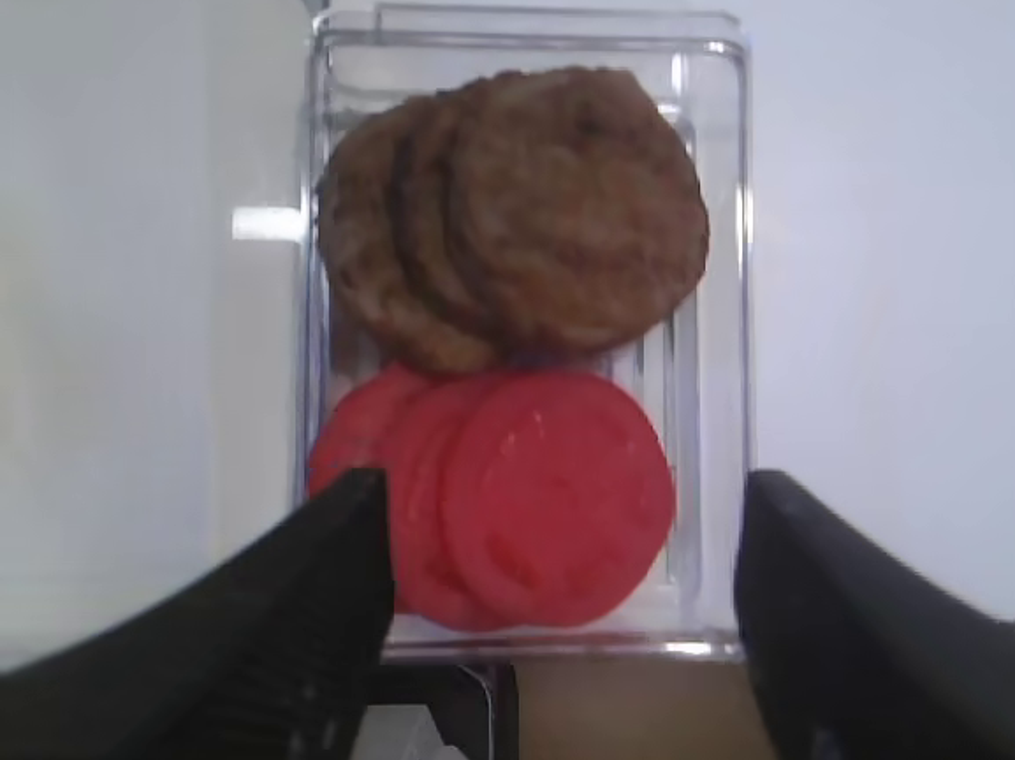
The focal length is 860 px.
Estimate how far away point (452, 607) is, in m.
0.251
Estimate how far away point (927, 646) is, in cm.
7.3
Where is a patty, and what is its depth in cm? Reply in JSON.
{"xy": [576, 206], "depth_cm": 25.5}
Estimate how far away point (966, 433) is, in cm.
31.0
